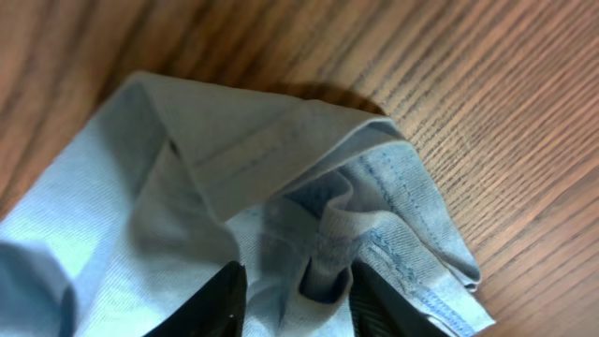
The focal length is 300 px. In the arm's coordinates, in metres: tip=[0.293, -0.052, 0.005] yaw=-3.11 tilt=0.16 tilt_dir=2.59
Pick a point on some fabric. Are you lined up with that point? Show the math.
Fabric: at (211, 174)
Going straight down, the gripper lands at: (296, 278)
Gap right in the image ≈ -0.021 m
Gap up in the image ≈ 0.038 m
Image right, in the arm's axes = (cos(yaw), sin(yaw)) = (cos(-3.11), sin(-3.11)) = (-1.000, -0.032)
Image up, in the arm's axes = (-sin(yaw), cos(yaw)) = (0.032, -1.000)
Move = gap right · image right + gap up · image up = -0.021 · (-1.000, -0.032) + 0.038 · (0.032, -1.000) = (0.022, -0.037) m
New position = tip + move = (0.293, -0.052) + (0.022, -0.037) = (0.315, -0.089) m
Distance to move = √(0.022² + (-0.037)²) = 0.043 m
Lined up (within 0.02 m)? 0.043 ≥ 0.02, so no
